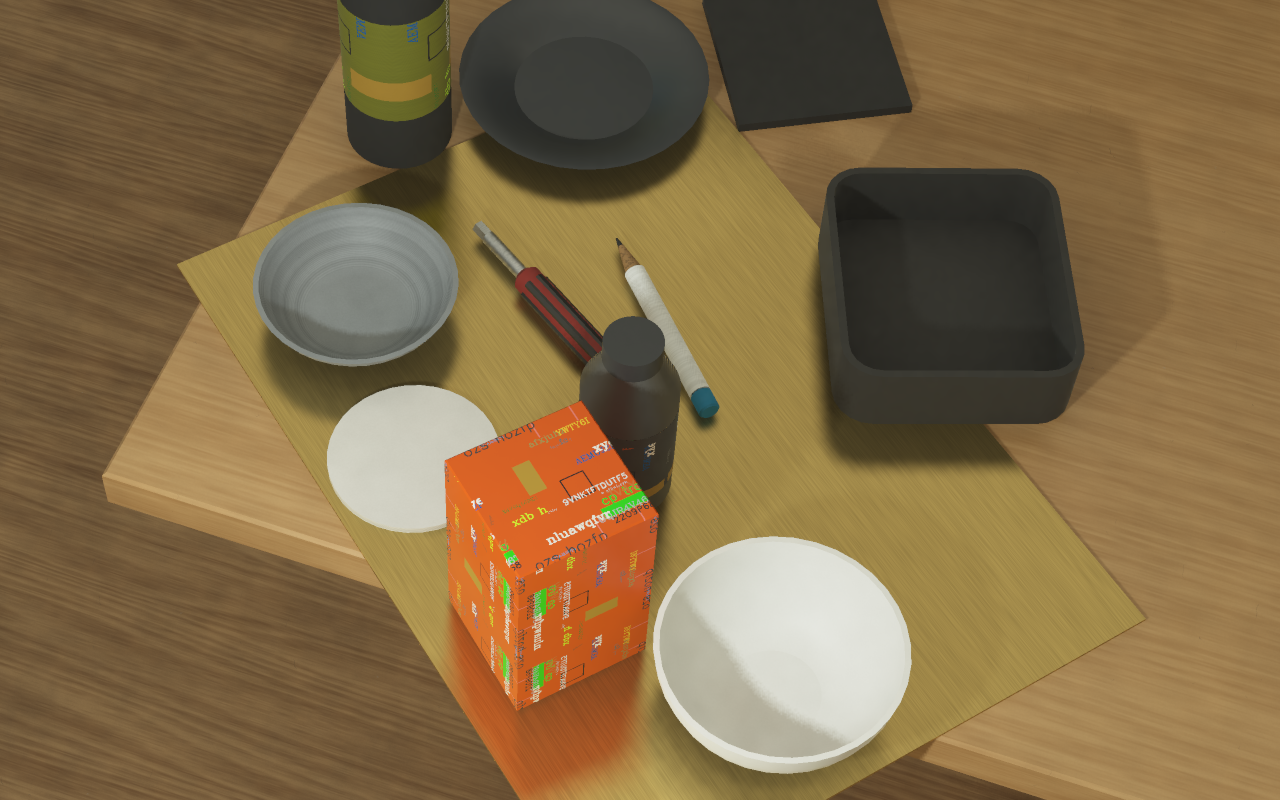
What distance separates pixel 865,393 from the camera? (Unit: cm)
126 centimeters.
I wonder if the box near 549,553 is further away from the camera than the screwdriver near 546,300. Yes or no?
No.
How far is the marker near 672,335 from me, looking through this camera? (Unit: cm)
129 centimeters.
